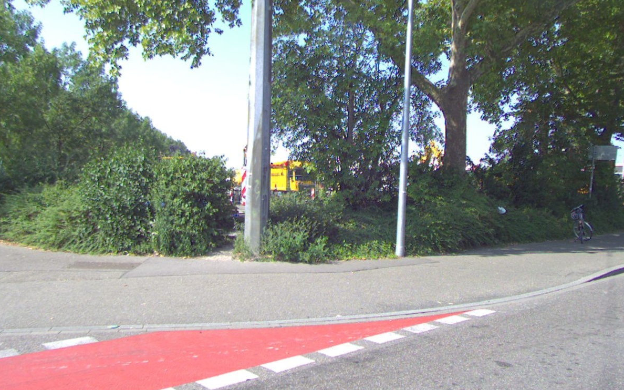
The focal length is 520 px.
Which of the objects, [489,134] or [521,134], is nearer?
[521,134]

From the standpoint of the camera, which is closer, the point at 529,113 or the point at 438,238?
the point at 438,238

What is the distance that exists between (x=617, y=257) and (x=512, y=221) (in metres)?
2.96

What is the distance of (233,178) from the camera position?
11.2 m

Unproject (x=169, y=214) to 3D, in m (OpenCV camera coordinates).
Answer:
(-2.85, 0.37, 10.22)

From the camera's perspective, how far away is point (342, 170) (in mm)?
12989

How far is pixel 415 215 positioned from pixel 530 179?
7240 millimetres

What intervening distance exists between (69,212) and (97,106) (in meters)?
28.9

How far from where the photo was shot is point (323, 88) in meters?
13.5

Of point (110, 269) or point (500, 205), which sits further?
point (500, 205)

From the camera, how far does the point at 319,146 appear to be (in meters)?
13.8

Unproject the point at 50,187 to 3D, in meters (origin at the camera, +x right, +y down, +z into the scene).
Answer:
(-6.08, -0.17, 11.64)

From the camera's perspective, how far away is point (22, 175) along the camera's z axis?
12860 millimetres

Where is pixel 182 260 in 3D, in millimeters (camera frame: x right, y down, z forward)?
(-2438, 1183, 9595)

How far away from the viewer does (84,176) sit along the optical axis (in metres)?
10.7

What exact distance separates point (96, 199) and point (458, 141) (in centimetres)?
1004

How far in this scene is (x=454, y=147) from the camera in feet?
50.7

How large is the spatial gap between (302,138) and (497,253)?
5244 mm

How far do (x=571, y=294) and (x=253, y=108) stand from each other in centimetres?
634

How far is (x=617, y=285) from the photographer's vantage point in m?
9.57

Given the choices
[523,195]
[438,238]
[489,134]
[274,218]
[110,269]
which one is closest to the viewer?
[110,269]

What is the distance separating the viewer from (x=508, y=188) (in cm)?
1807

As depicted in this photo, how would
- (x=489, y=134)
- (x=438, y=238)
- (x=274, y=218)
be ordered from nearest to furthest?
(x=274, y=218)
(x=438, y=238)
(x=489, y=134)
